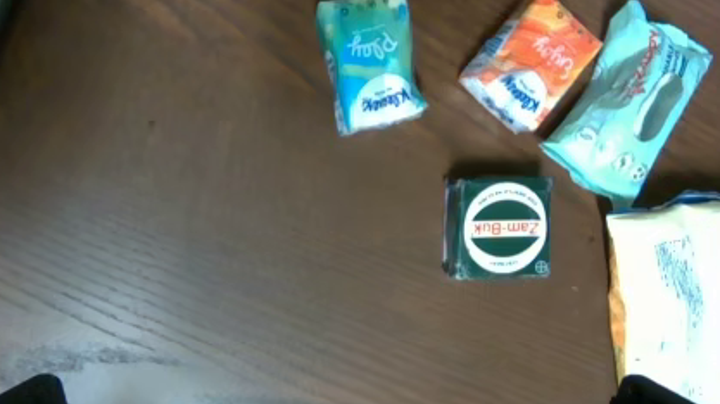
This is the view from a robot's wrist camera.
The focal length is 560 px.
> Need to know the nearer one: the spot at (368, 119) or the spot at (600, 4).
spot at (368, 119)
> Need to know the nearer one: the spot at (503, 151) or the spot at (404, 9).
spot at (404, 9)
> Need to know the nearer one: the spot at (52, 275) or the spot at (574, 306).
spot at (52, 275)
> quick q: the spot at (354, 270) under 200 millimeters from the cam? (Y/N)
N
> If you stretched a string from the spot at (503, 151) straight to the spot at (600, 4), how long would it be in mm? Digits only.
120
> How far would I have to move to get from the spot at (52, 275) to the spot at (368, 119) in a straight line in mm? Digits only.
202
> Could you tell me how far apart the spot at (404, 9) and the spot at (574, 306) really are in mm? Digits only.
228
